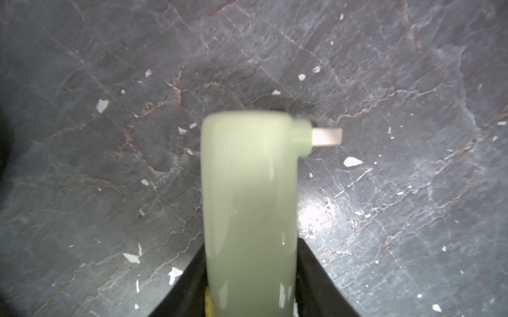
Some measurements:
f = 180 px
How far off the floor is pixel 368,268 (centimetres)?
0.0 cm
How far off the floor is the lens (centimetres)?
8.0 cm
